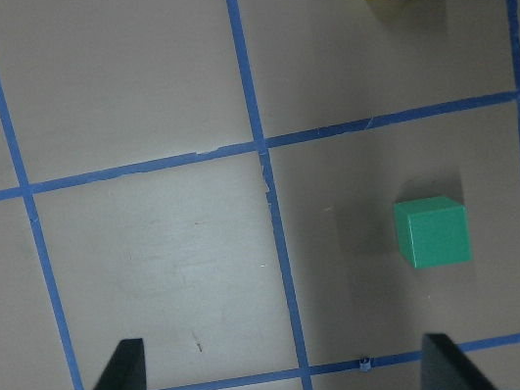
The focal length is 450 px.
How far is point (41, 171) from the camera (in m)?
0.448
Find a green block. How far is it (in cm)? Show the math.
Position in the image: (432, 224)
Endpoints: (398, 236), (468, 226)
Apparent size = √((468 - 398)² + (236 - 226)²) = 71 px
True size ≈ 6.0 cm
Distance from the camera = focal length · true size / apparent size = 450 · 6.0 / 71 = 38.0 cm
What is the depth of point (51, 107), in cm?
43.8
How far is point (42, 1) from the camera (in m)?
0.422
